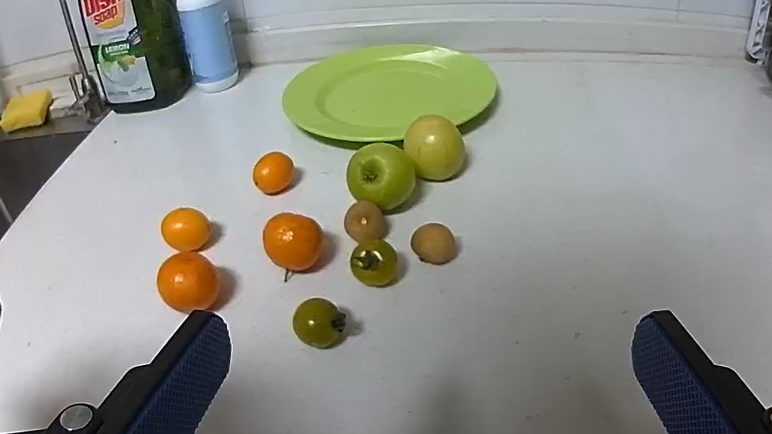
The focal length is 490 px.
Is the green apple seen at <381, 174> narrow enough to fit between gripper fingers opened all the way to 2 cm?
Answer:
nope
The green plate seen at <388, 92> is the target. Does the green apple seen at <381, 174> need to go farther from the camera or closer to it to reach it? Answer with one word.
Answer:
farther
Hey, how would you shift the green plate seen at <388, 92> so it ends up where the yellowish apple seen at <434, 148> is? Use the camera's left/right, up/down and forward/back. [centimeters] Round it. Positive means right and up and forward.
Answer:
[5, -7, -15]
